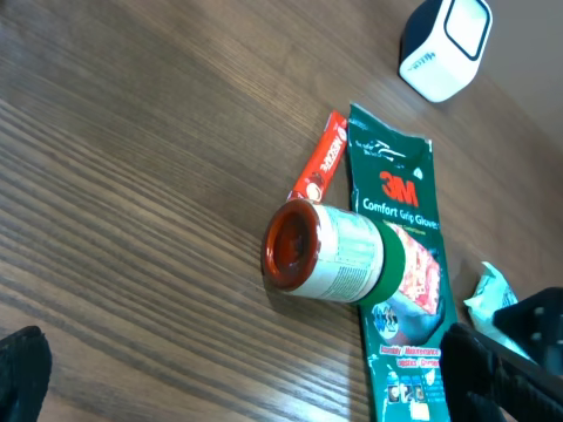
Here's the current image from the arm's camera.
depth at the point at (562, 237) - 26.3 inches
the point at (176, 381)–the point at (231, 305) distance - 2.3 inches
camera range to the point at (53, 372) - 7.2 inches
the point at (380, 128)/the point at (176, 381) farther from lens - the point at (380, 128)
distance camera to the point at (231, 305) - 10.1 inches
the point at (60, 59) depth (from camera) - 9.3 inches
